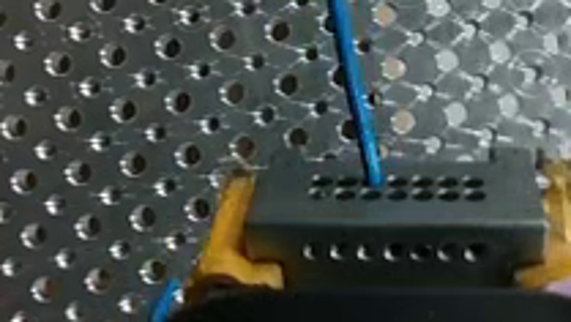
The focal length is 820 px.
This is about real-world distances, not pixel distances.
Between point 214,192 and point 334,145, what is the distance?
0.163ft

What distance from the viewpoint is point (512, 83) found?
0.312m

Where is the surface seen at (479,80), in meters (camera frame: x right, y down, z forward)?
(0.075, -0.032, 0.314)

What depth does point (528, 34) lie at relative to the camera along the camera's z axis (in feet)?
1.021

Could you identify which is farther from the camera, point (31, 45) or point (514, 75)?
point (31, 45)

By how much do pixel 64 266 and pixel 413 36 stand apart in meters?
0.161

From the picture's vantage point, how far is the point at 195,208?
12.91 inches

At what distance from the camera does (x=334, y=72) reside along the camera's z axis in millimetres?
322

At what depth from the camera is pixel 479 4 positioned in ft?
1.026

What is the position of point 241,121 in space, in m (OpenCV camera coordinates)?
(-0.017, -0.015, 0.323)

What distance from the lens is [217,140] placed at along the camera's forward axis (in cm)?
32.4

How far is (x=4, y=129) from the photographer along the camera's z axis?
0.336 metres

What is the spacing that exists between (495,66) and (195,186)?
0.125 metres

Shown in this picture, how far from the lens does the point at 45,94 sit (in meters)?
0.335

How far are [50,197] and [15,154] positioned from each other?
2.1 centimetres

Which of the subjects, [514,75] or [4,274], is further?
[4,274]

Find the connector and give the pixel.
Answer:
(392, 203)
